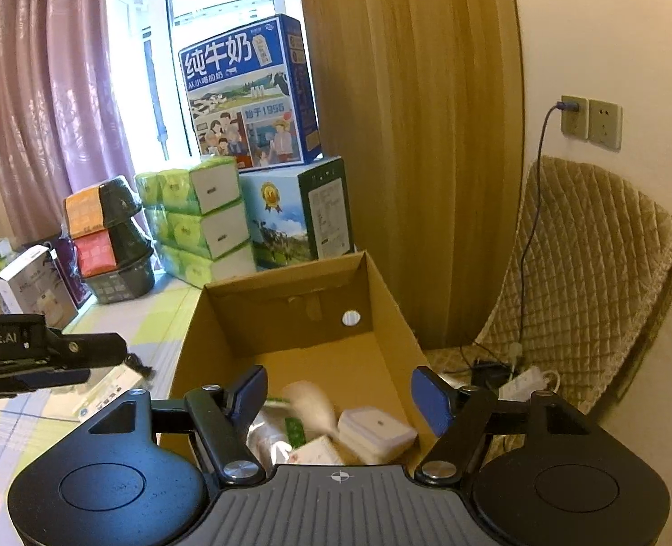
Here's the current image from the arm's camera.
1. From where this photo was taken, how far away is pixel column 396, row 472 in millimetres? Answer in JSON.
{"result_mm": 55}
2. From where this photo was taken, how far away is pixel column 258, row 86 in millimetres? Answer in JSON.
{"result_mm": 508}
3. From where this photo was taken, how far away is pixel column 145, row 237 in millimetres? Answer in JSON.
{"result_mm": 664}
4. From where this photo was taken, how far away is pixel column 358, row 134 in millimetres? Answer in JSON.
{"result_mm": 665}
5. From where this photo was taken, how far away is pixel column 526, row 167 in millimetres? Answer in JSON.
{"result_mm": 728}
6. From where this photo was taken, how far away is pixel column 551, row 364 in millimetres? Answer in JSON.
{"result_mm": 595}
